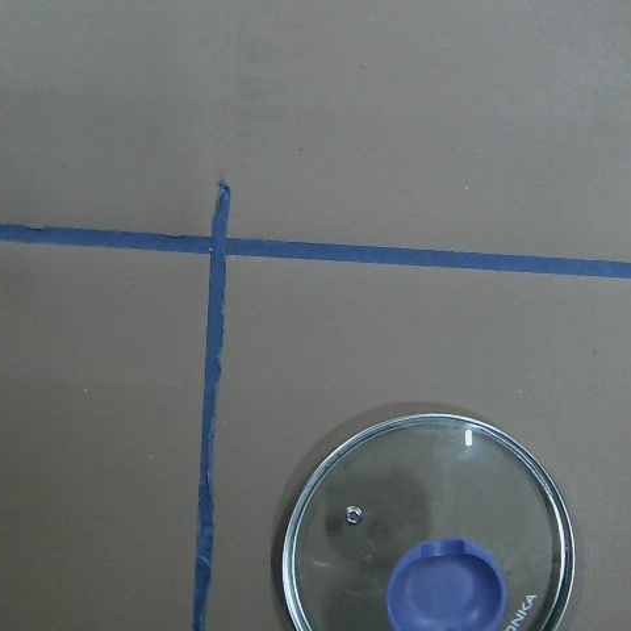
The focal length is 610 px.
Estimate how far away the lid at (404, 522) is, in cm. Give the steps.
Real span: about 16.9 cm
Edge pixels: (289, 522), (568, 522)
Span in pixels = 568 - 289 = 279 px
Depth = focal length * real span / span in pixels = 610 * 16.9 / 279 = 36.9 cm
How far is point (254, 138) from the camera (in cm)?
35.7
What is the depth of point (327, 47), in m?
0.361
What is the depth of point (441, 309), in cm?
36.8
